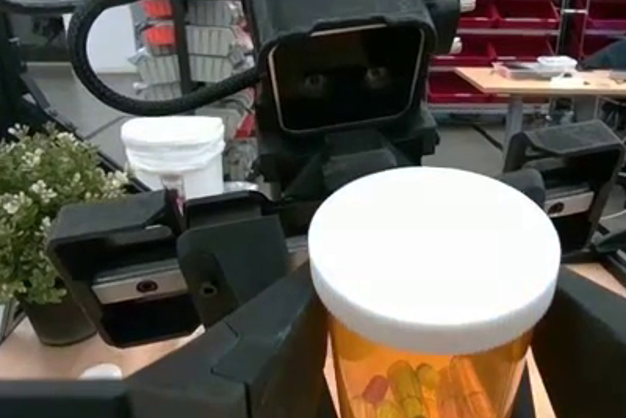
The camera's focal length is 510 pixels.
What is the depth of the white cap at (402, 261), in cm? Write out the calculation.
Physical size: about 4.2 cm
Endpoints: (310, 261), (559, 261)
Size in the image = 559 - 310 = 249 px
Distance from the camera = focal length * physical size / size in the image = 510 * 4.2 / 249 = 8.6 cm
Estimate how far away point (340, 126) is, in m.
0.167
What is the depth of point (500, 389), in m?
0.089
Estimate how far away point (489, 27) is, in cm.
408.5
